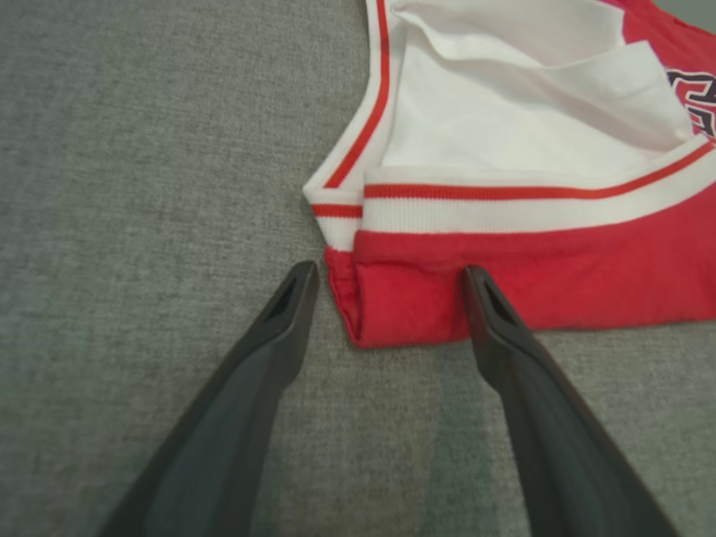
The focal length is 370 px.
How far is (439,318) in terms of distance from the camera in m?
0.098

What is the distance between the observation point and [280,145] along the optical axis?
0.107m

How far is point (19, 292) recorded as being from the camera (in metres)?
0.078

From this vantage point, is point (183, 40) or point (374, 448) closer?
point (374, 448)

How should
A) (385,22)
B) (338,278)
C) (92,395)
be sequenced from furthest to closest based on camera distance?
(385,22)
(338,278)
(92,395)

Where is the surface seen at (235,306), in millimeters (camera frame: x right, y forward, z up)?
(-28, 87, -9)

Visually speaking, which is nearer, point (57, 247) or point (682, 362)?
point (57, 247)

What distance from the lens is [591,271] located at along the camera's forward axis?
4.46 inches

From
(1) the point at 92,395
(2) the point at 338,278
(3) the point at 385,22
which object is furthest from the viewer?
(3) the point at 385,22

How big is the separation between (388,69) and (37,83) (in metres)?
0.106

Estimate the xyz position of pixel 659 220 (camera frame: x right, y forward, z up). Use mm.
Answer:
(112, 126, 18)

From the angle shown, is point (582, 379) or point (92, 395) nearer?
point (92, 395)

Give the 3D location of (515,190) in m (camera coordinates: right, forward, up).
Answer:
(0.050, 0.113, 0.025)

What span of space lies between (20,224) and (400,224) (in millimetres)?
90

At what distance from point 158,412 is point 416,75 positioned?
0.430ft

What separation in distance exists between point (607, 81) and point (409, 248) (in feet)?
0.376

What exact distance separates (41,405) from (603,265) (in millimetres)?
151

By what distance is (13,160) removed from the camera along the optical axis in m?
0.088

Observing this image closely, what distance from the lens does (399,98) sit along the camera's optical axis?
12.6 centimetres

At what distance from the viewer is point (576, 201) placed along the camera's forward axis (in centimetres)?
11.7

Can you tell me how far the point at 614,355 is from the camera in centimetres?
10.6

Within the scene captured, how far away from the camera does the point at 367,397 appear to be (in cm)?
8.6

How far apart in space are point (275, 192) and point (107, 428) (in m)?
0.065
